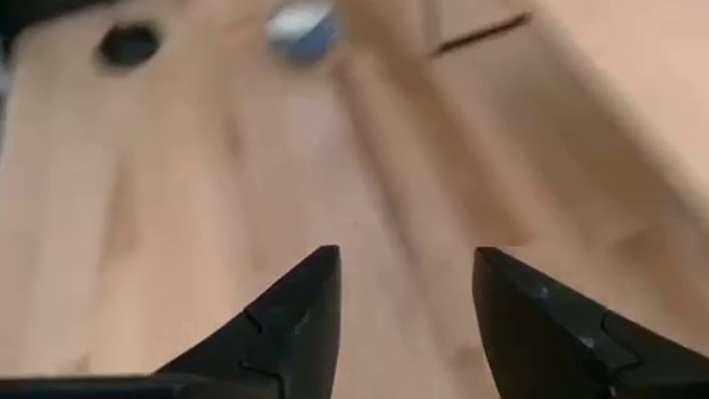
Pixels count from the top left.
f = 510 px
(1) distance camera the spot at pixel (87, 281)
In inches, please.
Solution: 15.1
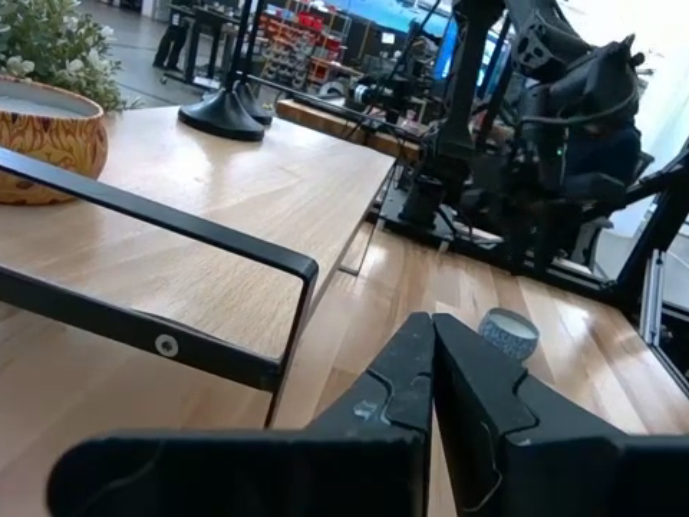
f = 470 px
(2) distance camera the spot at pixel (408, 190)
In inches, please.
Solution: 32.2
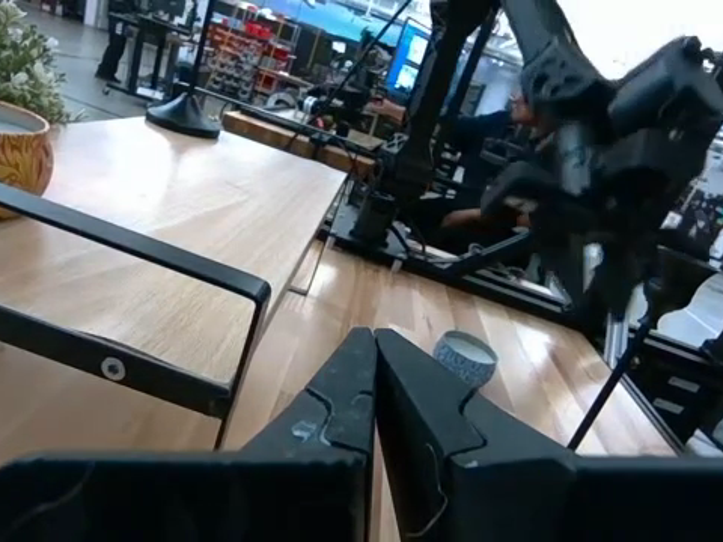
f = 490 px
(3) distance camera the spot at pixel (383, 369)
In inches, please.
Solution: 3.4
